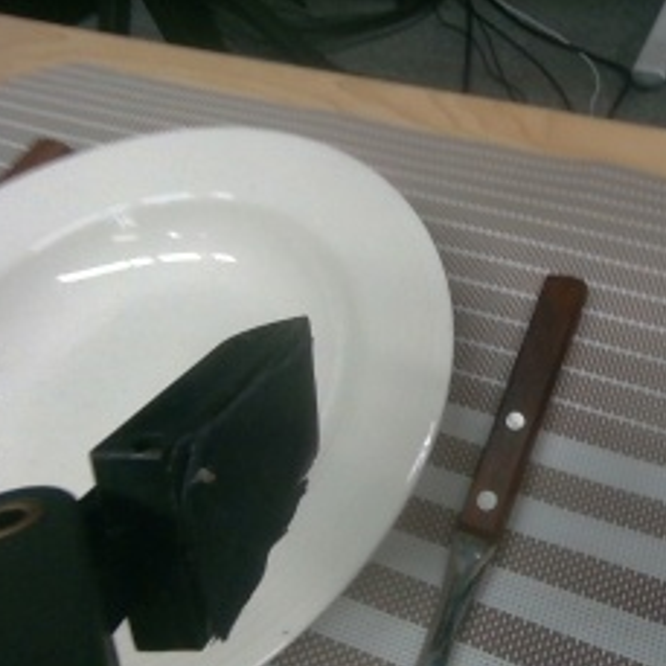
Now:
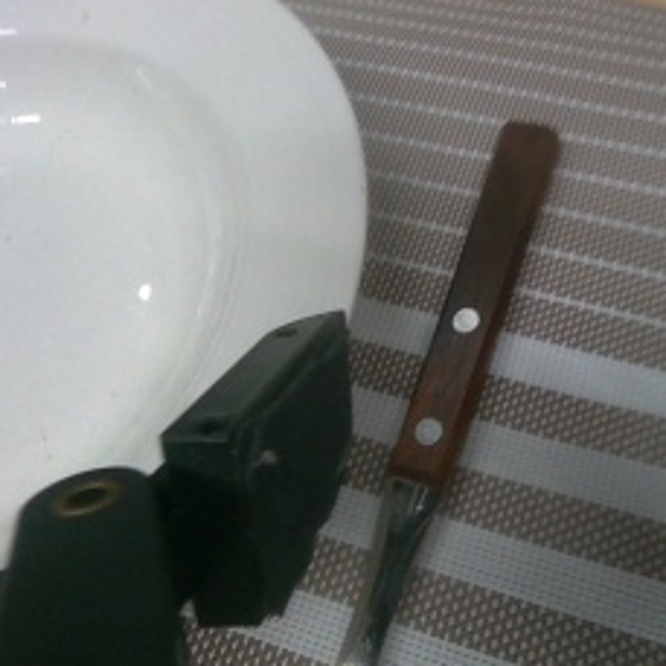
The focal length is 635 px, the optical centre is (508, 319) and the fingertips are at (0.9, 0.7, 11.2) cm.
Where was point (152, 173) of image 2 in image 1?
[291, 299]
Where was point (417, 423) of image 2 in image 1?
[478, 494]
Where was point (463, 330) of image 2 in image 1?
[513, 427]
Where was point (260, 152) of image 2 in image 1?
[370, 283]
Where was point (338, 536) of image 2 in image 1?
[417, 576]
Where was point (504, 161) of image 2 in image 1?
[545, 300]
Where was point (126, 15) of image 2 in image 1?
[286, 189]
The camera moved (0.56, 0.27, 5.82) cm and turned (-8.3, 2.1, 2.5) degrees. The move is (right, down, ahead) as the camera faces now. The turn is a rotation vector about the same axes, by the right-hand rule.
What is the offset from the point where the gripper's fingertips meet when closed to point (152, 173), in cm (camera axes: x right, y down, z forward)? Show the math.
Match in image 1: (291, 299)
Lens distortion: small
With the camera's turn undone = (291, 299) rotated by (8.3, -2.1, -2.5) degrees = (259, 215)
Parallax in x = 259 − 152 = 107 px
Pixels from centre = 259 − 508 = -249 px
Depth = (focal length × move right − pixels from centre × move ahead) ÷ parallax = (635 × 0.56 − (-249) × 5.82) ÷ 107 = (355.6 − (-1449.18)) ÷ 107 = 1804.78 ÷ 107 = 16.9 cm
Right of the camera = (x − centre x) × depth ÷ focal length = (152 − 508) × 16.9 ÷ 635 = -9.5 cm
Down from the camera = (y − centre y) × depth ÷ focal length = (173 − 319) × 16.9 ÷ 635 = -3.9 cm
From the fingertips = (right, down, depth) − fingertips = (-9.5, -3.9, 16.9) − (0.9, 0.7, 11.2) = (-10.4, -4.6, 5.7) cm
Between the fingers? no
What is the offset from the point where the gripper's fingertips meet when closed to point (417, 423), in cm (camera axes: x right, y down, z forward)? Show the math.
Match in image 1: (478, 494)
Lens distortion: small
With the camera's turn undone = (478, 494) rotated by (8.3, -2.1, -2.5) degrees = (461, 400)
Parallax in x = 461 − 417 = 44 px
Pixels from centre = 461 − 508 = -47 px
Depth = (focal length × move right − pixels from centre × move ahead) ÷ parallax = (635 × 0.56 − (-47) × 5.82) ÷ 44 = (355.6 − (-273.54)) ÷ 44 = 629.14 ÷ 44 = 14.3 cm
Right of the camera = (x − centre x) × depth ÷ focal length = (417 − 508) × 14.3 ÷ 635 = -2.0 cm
Down from the camera = (y − centre y) × depth ÷ focal length = (423 − 319) × 14.3 ÷ 635 = 2.3 cm
From the fingertips = (right, down, depth) − fingertips = (-2.0, 2.3, 14.3) − (0.9, 0.7, 11.2) = (-2.9, 1.6, 3.1) cm
Between the fingers? no
